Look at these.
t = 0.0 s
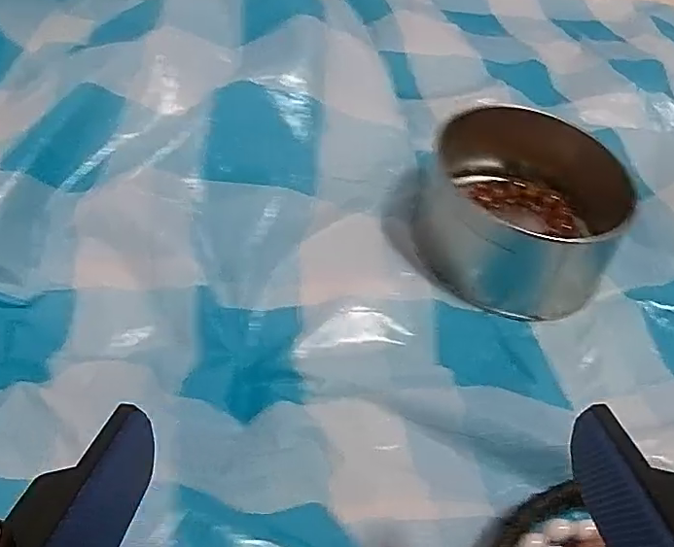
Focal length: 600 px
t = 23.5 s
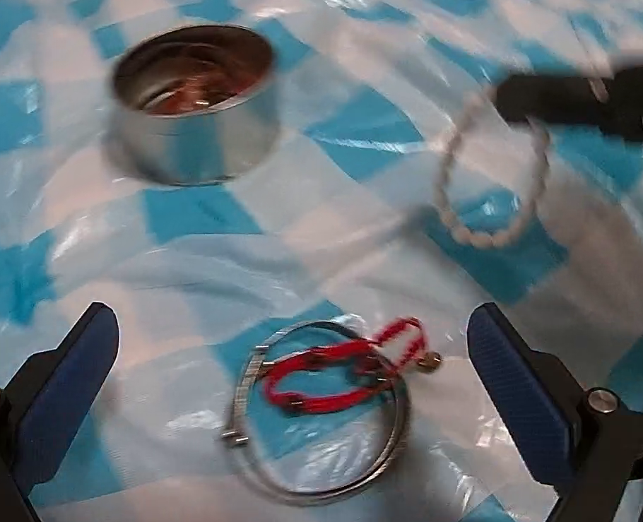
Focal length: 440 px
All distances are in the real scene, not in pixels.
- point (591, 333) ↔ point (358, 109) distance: 0.185 m
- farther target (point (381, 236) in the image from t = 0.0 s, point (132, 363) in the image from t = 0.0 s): Point (381, 236) in the image from t = 0.0 s
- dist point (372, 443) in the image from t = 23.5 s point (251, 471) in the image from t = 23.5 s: 0.043 m
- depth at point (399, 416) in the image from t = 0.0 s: 0.215 m
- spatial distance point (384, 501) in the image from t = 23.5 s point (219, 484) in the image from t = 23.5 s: 0.055 m
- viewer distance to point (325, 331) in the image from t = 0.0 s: 0.241 m
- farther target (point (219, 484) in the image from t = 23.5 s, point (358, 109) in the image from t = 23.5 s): Point (358, 109) in the image from t = 23.5 s
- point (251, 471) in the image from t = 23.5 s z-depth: 0.136 m
